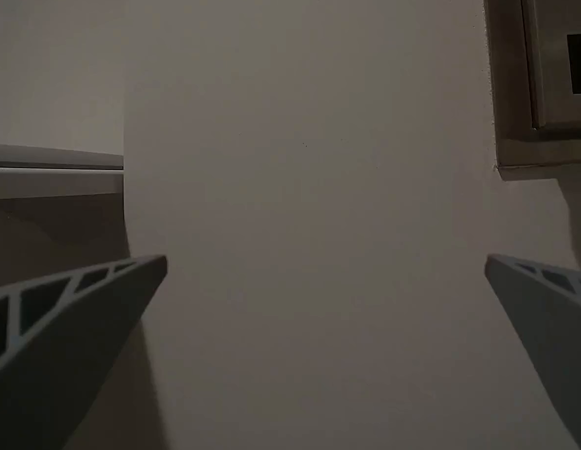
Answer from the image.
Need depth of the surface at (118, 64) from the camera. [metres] 0.676
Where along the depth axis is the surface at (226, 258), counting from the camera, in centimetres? 36.5
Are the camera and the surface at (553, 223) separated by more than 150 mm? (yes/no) yes
